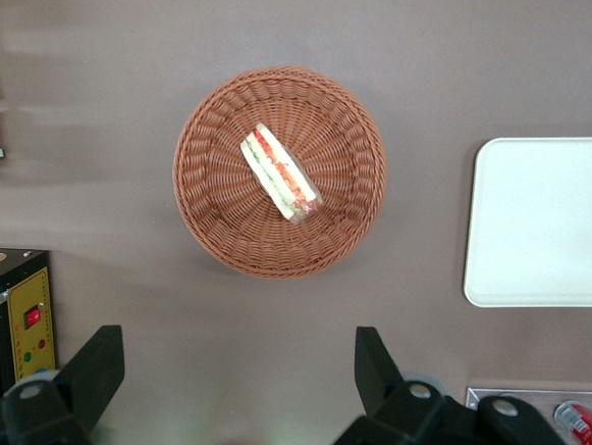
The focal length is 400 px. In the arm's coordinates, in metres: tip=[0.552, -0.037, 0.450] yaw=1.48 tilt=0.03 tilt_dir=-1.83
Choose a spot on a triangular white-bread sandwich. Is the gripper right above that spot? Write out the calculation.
Triangular white-bread sandwich: pixel (276, 168)
Where the gripper would land: (269, 194)
Gap right in the picture ≈ 0.011 m
Gap up in the picture ≈ 0.042 m
Picture right, in the arm's axes = (cos(yaw), sin(yaw)) = (cos(1.48), sin(1.48)) = (0.091, 0.996)
Picture up, in the arm's axes = (-sin(yaw), cos(yaw)) = (-0.996, 0.091)
Move = gap right × picture right + gap up × picture up = 0.011 × (0.091, 0.996) + 0.042 × (-0.996, 0.091) = (-0.041, 0.015) m
Goal = tip + move = (0.552, -0.037) + (-0.041, 0.015) = (0.511, -0.022) m
Length of the move = √((-0.041)² + 0.015²) = 0.044 m
Lined up (within 0.02 m)? 0.044 ≥ 0.02, so no
